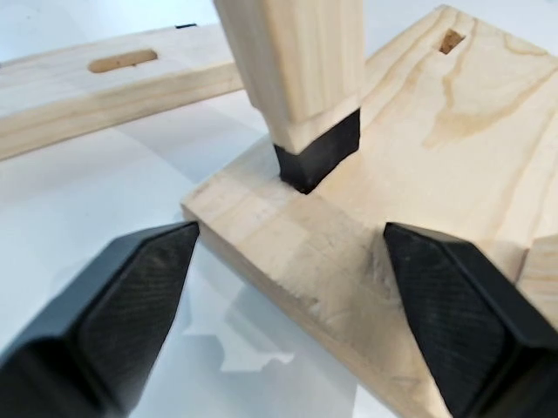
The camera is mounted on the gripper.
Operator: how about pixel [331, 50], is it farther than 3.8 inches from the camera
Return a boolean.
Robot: false
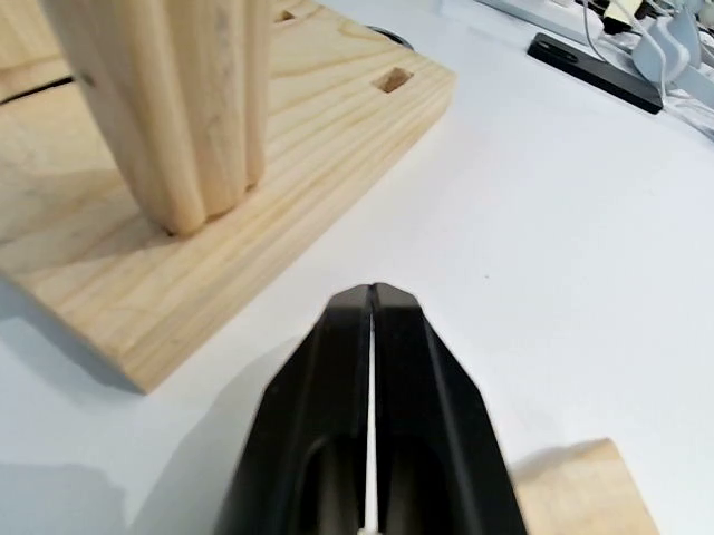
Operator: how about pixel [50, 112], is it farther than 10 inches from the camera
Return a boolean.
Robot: false
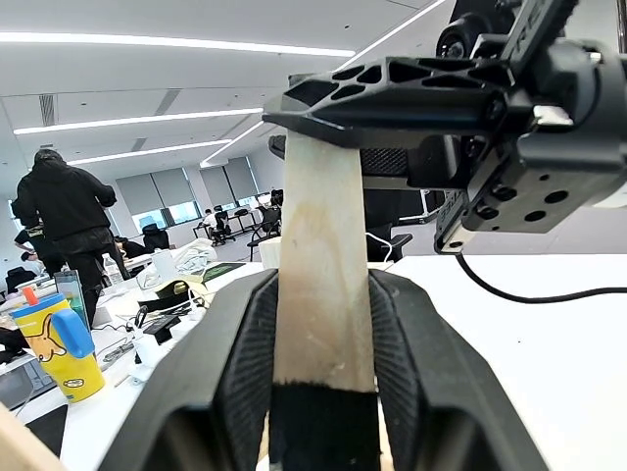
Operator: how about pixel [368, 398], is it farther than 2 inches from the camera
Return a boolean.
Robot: true
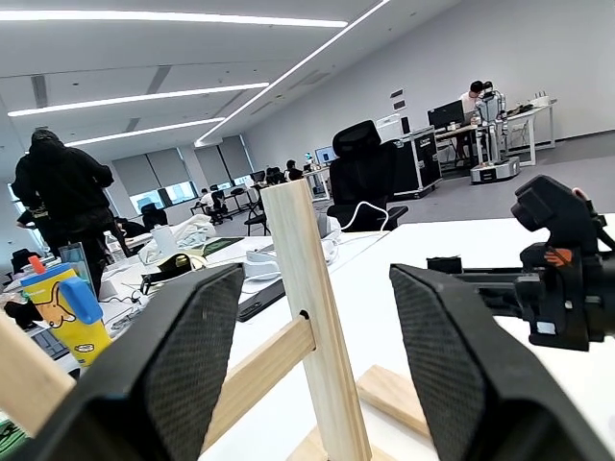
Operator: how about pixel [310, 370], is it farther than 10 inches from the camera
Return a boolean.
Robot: false
